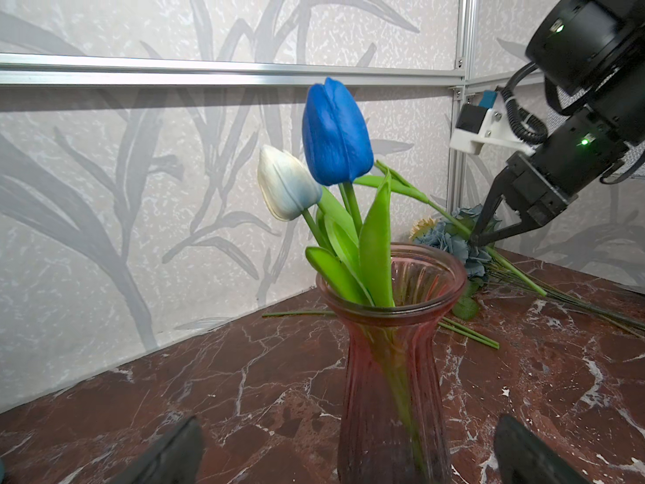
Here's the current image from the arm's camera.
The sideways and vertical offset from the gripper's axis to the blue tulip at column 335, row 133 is 0.5 cm left and 7.8 cm up.
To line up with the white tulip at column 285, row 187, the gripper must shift left.
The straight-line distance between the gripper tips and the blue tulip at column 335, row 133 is 10.3 cm.
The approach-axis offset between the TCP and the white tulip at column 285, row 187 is 11.4 cm.
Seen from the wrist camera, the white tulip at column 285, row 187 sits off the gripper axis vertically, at 4.6 cm up.
